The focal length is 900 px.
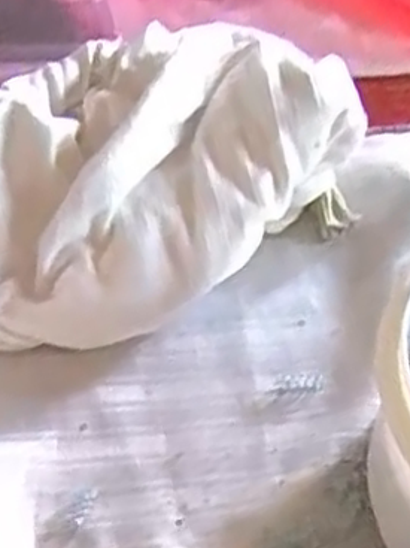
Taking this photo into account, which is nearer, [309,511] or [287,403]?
[309,511]

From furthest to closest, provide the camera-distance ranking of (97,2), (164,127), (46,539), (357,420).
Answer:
(97,2) → (164,127) → (357,420) → (46,539)

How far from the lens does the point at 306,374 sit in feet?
1.226

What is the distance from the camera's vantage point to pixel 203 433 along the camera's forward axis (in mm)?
347

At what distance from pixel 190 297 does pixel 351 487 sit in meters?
0.103

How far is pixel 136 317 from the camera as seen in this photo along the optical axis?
1.221ft

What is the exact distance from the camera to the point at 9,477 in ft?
1.034

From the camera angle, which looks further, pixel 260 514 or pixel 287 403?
pixel 287 403

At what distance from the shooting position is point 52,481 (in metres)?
0.321

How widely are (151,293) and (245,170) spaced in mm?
64

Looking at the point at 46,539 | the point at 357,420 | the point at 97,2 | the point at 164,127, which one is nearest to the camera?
the point at 46,539

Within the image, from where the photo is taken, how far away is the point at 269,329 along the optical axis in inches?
15.42

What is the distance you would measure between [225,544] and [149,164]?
0.540 ft

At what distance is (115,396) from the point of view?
354mm

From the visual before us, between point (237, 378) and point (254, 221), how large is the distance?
6.6 cm

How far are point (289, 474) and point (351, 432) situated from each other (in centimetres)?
3.2

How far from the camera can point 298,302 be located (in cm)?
40.3

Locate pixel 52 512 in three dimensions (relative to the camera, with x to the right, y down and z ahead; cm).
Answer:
(-5.4, 8.5, 31.2)

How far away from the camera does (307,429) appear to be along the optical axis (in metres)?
0.353

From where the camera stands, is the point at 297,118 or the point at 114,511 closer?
the point at 114,511

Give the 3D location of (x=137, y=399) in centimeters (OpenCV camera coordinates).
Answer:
(-2.7, 5.0, 35.6)

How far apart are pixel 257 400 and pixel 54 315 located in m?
0.089

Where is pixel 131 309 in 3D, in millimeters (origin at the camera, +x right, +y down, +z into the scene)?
(-30, 15, 371)
